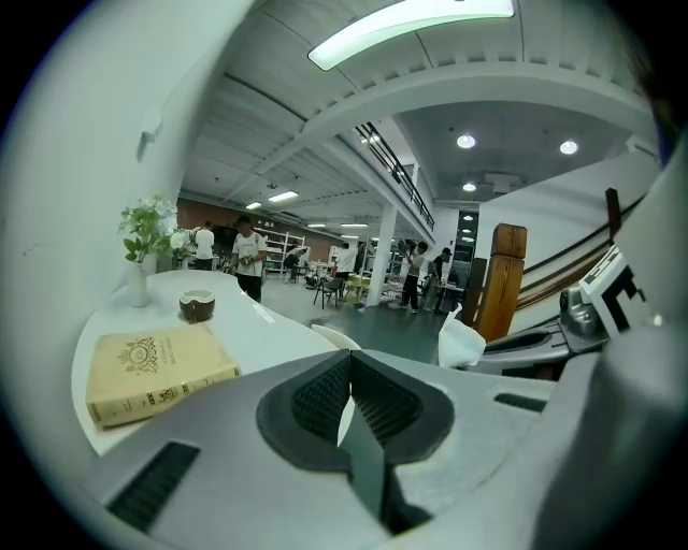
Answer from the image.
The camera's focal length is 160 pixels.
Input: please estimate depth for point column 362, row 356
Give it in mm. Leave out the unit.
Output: 96
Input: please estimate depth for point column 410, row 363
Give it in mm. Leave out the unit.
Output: 80
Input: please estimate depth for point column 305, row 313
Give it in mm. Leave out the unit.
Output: 2974
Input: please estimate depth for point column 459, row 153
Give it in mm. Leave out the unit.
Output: 3557
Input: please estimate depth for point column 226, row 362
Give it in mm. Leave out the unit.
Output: 197
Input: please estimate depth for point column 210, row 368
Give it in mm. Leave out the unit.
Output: 171
